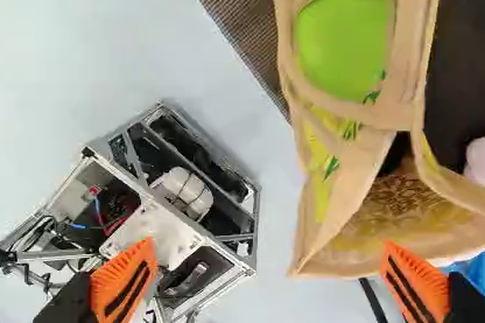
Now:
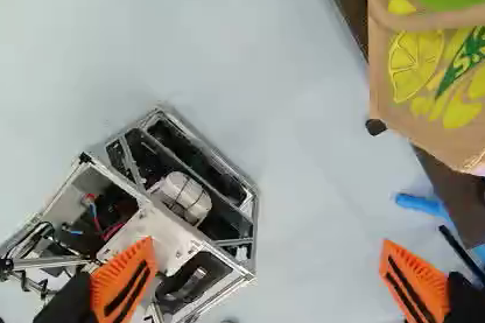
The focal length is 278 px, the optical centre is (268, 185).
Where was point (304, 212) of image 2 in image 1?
[281, 227]
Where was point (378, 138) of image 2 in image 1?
hidden
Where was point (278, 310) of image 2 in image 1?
[260, 317]
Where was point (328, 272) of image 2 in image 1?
[306, 282]
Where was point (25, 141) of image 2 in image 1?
[14, 161]
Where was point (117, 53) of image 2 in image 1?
[97, 81]
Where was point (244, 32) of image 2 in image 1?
[215, 62]
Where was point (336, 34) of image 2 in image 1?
hidden
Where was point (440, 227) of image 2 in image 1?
hidden
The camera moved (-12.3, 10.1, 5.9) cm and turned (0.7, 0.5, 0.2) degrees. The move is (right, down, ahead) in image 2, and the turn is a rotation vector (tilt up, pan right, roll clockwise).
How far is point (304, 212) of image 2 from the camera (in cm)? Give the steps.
Match in image 1: (281, 227)
Lens distortion: small
Corrected for the turn = (281, 227) rotated by (-0.7, -0.5, -0.2) degrees = (279, 230)
Shift in x = 279 - 304 = -25 px
Pixels from centre = 279 - 268 = 11 px
Depth = (focal length * move right - pixels from centre * move ahead) / shift = (278 * (-12.3) - 11 * 5.9) / (-25) = (-3419.4 - 64.9) / (-25) = -3484.3 / (-25) = 139.4 cm
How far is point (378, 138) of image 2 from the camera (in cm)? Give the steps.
Match in image 1: hidden, so can't triangulate
Depth: about 117.7 cm
